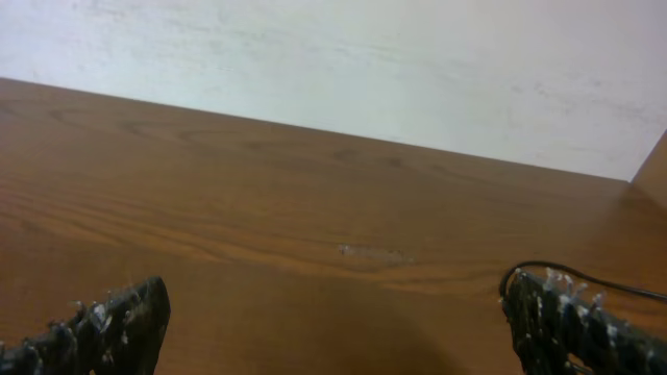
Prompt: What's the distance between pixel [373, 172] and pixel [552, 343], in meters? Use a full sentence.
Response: From pixel [373, 172] to pixel [552, 343] it is 0.440 meters.

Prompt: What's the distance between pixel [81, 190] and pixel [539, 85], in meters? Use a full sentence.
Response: From pixel [81, 190] to pixel [539, 85] it is 0.673 meters.

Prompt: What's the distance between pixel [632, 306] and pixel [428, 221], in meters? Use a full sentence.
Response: From pixel [632, 306] to pixel [428, 221] it is 0.219 meters.

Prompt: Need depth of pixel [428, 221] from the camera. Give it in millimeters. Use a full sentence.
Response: Pixel [428, 221] lies at roughly 421 millimeters from the camera.

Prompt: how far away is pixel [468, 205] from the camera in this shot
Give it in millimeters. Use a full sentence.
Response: Pixel [468, 205] lies at roughly 468 millimeters from the camera.

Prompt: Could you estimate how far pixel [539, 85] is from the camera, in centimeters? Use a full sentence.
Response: Looking through the camera, pixel [539, 85] is about 55.8 centimeters away.

